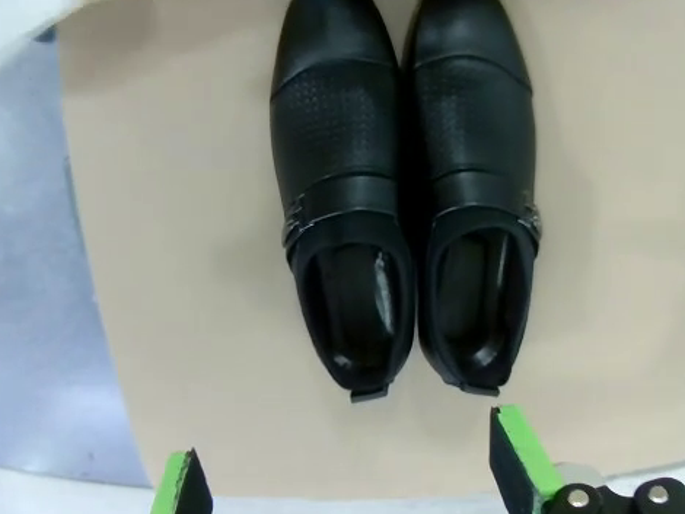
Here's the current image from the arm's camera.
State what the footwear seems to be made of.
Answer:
Black leather or faux leather
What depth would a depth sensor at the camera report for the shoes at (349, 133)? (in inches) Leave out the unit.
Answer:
12
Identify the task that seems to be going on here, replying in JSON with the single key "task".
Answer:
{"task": "handling a pair of shoes with a gripper"}
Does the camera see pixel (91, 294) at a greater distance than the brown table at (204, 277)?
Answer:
Yes
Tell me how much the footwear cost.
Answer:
I can't tell the price of the footwear from a photo.
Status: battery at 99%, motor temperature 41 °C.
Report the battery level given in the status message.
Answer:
The battery level is 99%.
